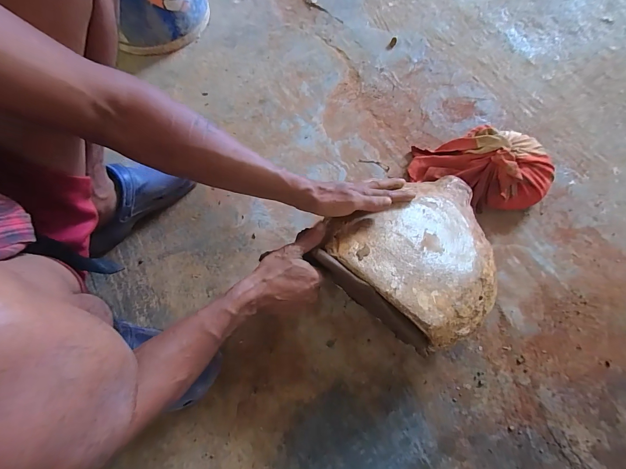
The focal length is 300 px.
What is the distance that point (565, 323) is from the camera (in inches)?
20.35

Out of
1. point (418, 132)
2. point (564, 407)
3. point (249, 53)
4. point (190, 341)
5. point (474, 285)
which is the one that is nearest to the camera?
point (190, 341)

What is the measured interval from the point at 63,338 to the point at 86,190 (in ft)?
1.160

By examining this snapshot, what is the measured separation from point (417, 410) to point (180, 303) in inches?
16.92

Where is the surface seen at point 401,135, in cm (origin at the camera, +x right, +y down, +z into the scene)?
(19.0, -21.3, 65.0)

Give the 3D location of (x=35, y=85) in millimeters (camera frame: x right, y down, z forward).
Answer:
(-216, -116, 236)

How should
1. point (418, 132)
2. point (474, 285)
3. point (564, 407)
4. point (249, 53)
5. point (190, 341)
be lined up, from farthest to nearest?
point (249, 53), point (418, 132), point (564, 407), point (474, 285), point (190, 341)

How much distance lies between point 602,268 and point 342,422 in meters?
0.534

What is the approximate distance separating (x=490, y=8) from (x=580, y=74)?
0.275 m

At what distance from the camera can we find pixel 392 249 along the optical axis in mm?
439

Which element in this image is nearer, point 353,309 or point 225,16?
point 353,309

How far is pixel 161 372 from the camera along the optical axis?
340mm

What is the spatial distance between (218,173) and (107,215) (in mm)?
264

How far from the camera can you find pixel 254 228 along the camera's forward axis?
0.582 metres

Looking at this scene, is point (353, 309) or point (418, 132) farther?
point (418, 132)

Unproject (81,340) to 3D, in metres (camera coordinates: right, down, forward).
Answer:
(-0.105, 0.048, 0.137)

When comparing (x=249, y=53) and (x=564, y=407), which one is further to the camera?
(x=249, y=53)

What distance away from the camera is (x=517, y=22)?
29.42 inches

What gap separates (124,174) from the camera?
20.21 inches

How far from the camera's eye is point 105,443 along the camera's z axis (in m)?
0.145

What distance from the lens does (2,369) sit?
4.34 inches

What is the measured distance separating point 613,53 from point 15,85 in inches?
42.72

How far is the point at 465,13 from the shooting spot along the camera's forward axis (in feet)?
2.520
